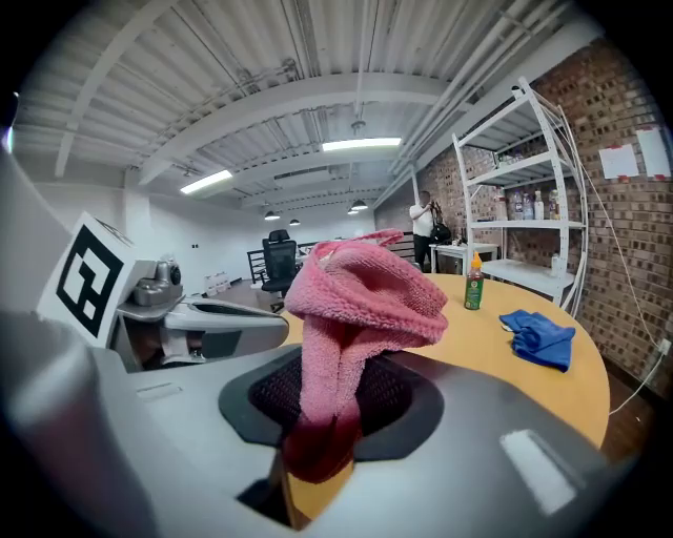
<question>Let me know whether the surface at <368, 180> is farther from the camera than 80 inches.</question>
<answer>Yes</answer>
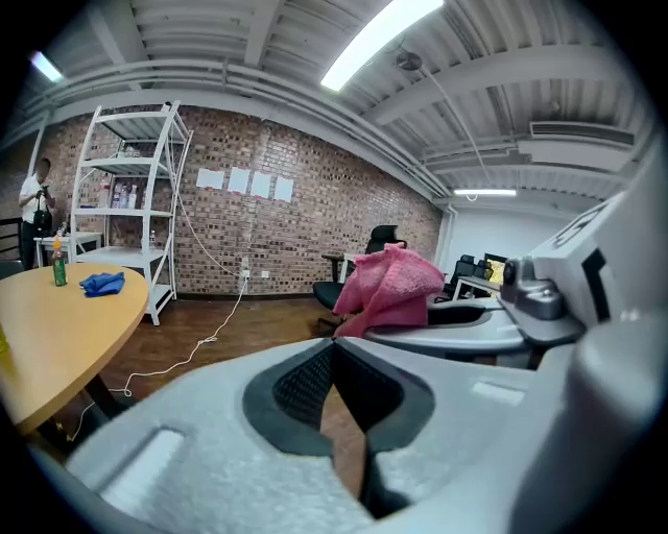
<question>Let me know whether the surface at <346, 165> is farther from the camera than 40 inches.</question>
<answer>Yes</answer>
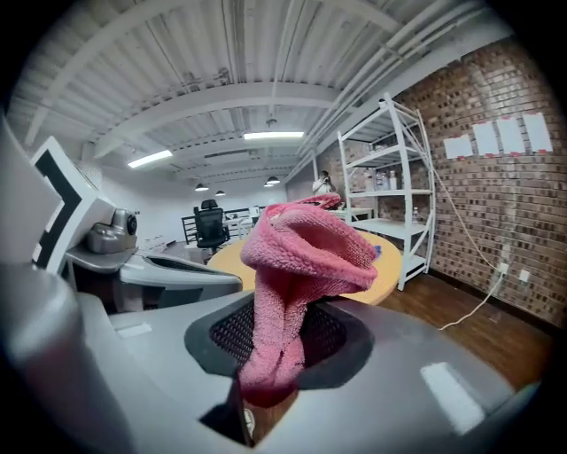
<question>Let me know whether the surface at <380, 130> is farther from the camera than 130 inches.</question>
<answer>No</answer>
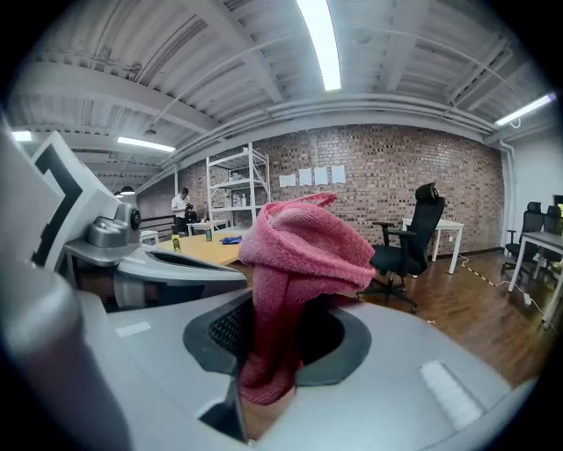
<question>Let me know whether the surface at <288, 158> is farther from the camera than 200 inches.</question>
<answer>No</answer>
